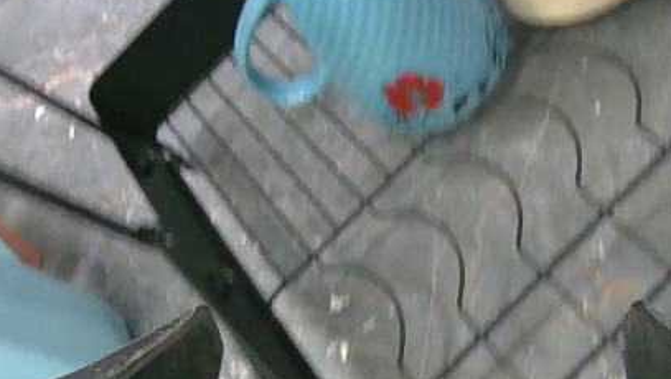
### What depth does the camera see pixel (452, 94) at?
Roughly 30.8 cm.

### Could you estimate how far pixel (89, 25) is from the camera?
About 56.7 cm.

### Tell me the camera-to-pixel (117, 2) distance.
Depth: 56.0 cm.

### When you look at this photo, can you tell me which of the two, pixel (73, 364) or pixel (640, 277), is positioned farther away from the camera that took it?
That's pixel (73, 364).

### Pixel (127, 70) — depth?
Maybe 40.8 cm.

